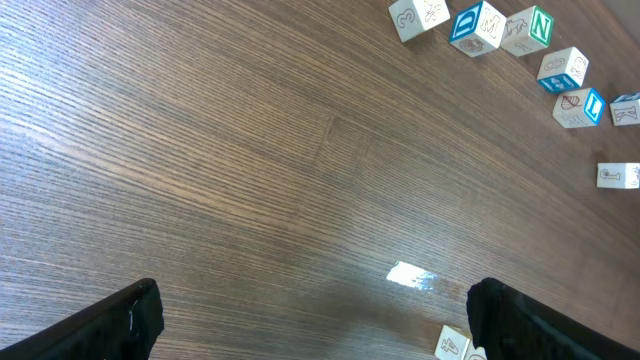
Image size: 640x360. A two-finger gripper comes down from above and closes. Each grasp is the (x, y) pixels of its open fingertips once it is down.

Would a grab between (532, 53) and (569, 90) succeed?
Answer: No

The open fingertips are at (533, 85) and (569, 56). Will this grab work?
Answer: Yes

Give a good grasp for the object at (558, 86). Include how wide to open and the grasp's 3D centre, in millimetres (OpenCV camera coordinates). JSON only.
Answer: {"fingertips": [[542, 102], [561, 42]], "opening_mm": 73, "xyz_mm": [245, -116, 342]}

